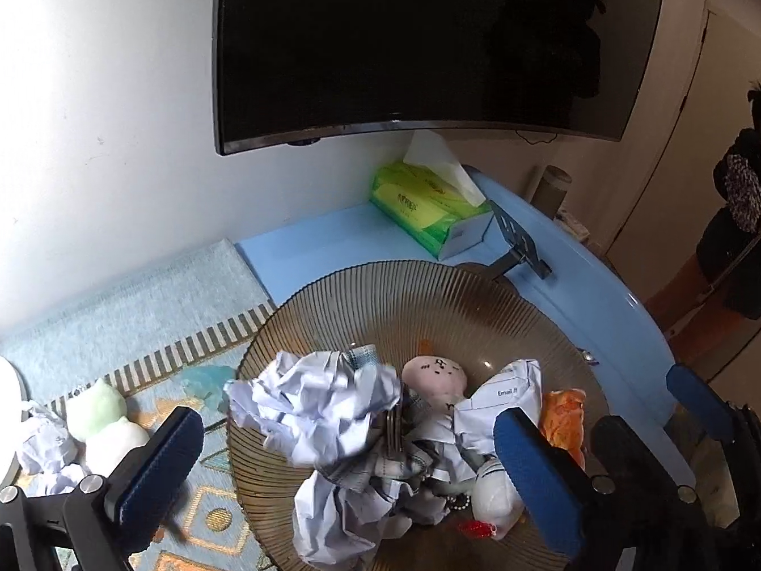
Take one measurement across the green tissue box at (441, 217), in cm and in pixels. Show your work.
Actual size ≈ 15.4 cm
Opposite edges: (373, 180), (481, 240)
Size in pixels = sqrt((481 - 373)^2 + (240 - 180)^2) = 124 px
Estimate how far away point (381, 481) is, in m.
0.160
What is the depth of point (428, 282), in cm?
28.2
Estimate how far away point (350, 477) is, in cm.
15.5
